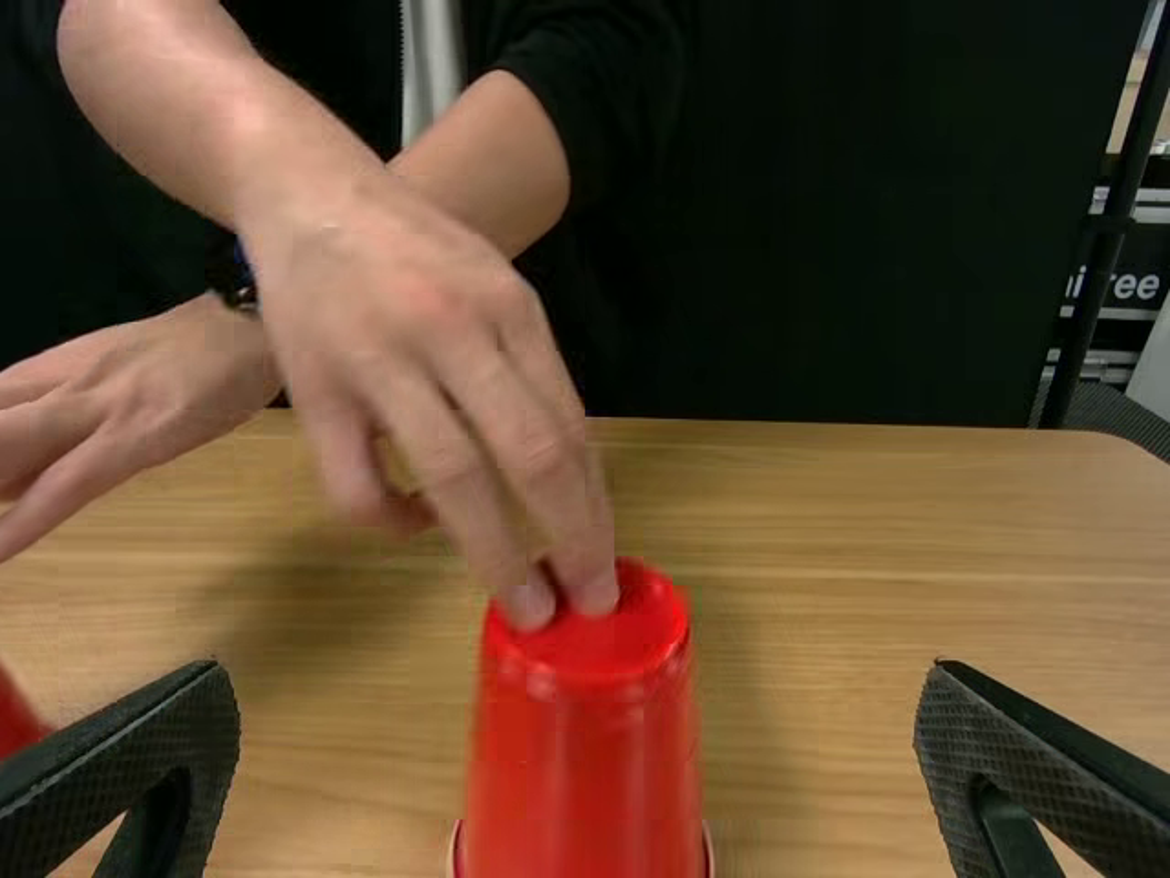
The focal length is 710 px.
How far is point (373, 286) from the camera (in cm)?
21.8
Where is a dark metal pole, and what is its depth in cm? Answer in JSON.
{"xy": [1086, 315], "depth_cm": 99.2}
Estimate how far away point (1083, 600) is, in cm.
40.8
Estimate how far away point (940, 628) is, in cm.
38.5
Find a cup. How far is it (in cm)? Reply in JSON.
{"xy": [582, 778], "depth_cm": 19.5}
